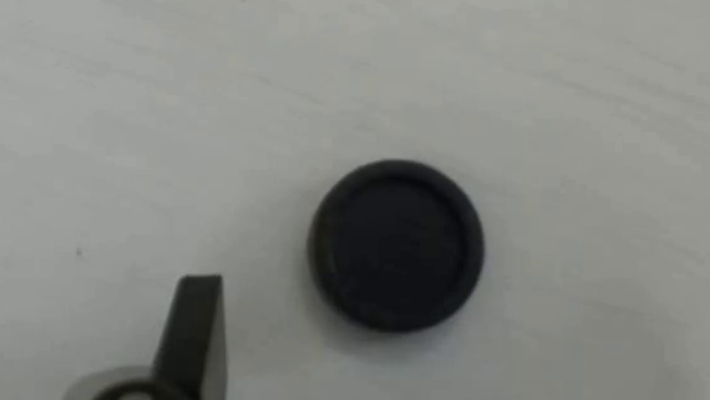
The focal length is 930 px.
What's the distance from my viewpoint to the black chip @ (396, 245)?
0.168 m
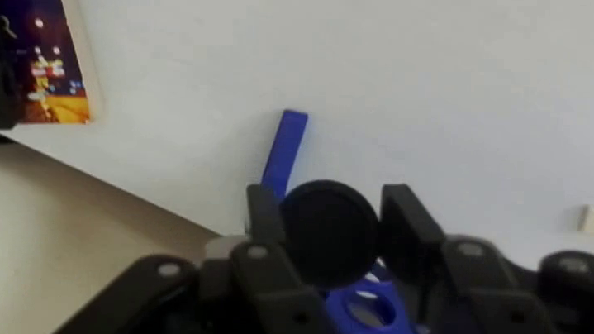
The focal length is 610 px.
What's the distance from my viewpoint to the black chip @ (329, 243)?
0.173 m
